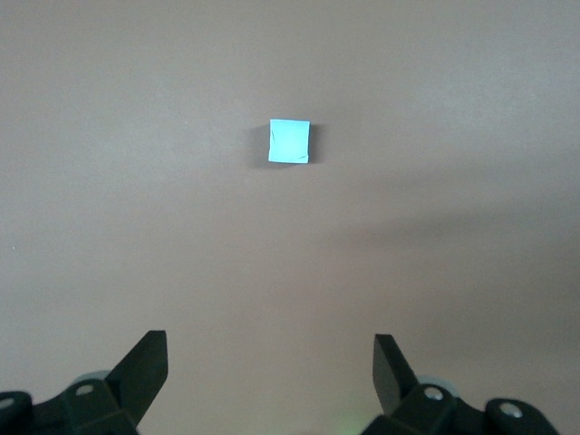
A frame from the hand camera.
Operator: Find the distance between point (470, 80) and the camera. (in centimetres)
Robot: 56.0
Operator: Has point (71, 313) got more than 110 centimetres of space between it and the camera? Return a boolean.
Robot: false
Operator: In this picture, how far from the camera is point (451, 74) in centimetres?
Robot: 55.9
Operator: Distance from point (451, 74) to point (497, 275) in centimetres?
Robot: 35.1
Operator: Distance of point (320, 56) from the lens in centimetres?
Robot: 55.8
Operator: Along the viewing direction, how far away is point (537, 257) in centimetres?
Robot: 60.6
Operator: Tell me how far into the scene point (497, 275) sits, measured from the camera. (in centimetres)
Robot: 61.3
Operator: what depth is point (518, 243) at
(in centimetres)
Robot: 60.3
